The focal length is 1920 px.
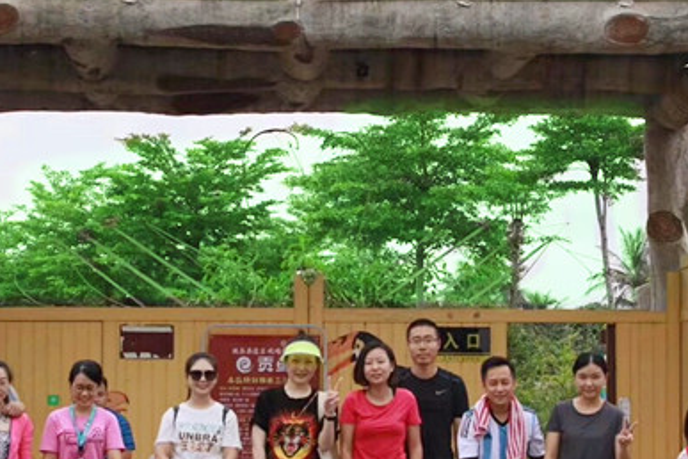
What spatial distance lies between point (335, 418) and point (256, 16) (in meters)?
3.31

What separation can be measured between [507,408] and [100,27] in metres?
3.99

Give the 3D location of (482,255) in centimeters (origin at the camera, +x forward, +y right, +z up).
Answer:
(3486, 251, -47)

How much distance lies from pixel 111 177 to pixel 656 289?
2264 centimetres

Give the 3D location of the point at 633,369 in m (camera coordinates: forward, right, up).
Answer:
(13.52, 2.04, -0.98)

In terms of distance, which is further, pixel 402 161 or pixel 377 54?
pixel 402 161

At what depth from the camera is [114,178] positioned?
35.8 meters

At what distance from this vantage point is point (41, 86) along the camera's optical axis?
13486mm

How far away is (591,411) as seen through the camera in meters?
10.0

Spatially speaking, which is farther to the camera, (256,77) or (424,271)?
(424,271)

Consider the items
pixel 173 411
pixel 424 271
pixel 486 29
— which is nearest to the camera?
pixel 173 411

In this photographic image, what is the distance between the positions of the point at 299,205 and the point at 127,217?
3.22 m

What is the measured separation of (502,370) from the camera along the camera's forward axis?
9909mm

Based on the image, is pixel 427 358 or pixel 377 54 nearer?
pixel 427 358

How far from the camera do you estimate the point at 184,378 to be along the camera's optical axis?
1323cm

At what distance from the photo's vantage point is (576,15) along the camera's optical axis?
12.2 m

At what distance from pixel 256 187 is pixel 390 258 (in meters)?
3.02

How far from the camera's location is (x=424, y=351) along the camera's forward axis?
1003 centimetres

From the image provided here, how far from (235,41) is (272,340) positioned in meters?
2.17

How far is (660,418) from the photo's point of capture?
44.3 ft

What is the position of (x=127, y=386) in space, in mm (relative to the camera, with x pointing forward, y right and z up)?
(13297, -1503, -1090)

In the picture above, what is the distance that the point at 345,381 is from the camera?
43.6ft

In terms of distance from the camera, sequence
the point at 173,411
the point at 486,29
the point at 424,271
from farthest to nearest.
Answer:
the point at 424,271 > the point at 486,29 > the point at 173,411
